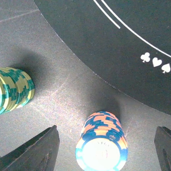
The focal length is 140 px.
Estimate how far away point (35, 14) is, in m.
0.129
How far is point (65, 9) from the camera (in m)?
0.126
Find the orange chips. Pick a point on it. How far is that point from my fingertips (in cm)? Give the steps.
Where the fingertips would meet: pixel (107, 134), depth ≈ 9.6 cm
Orange chips: pixel (101, 142), depth ≈ 10.2 cm
Ahead = object depth - fingertip depth = 10.2 - 9.6 = 0.6 cm
Right of the fingertips ≈ -0.4 cm
Down from the fingertips ≈ 0.9 cm
Total distance = √(ahead² + right² + down²) = √(0.6² + (-0.4)² + 0.9²) = 1.2 cm
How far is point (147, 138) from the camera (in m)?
0.145
